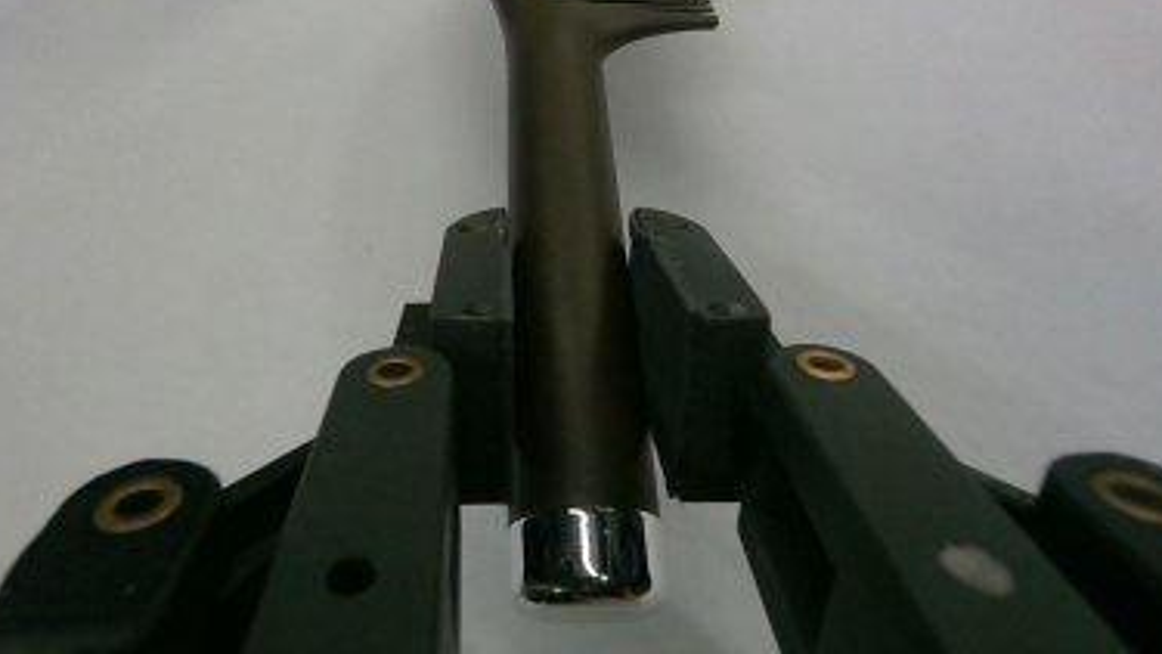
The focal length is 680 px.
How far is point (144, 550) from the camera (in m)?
0.052
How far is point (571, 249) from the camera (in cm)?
9.1
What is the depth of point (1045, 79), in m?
0.164
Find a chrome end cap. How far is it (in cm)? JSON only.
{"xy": [581, 553], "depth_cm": 7.1}
